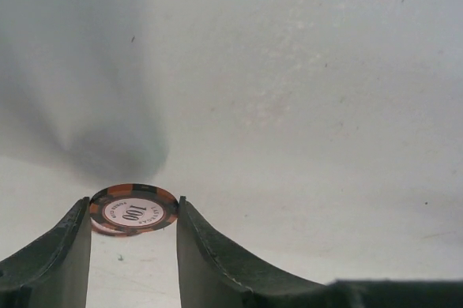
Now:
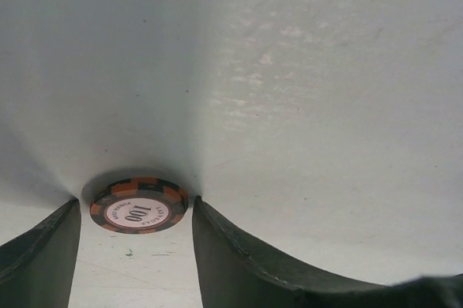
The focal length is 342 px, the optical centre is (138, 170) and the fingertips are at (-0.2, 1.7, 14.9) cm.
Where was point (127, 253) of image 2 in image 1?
[129, 252]
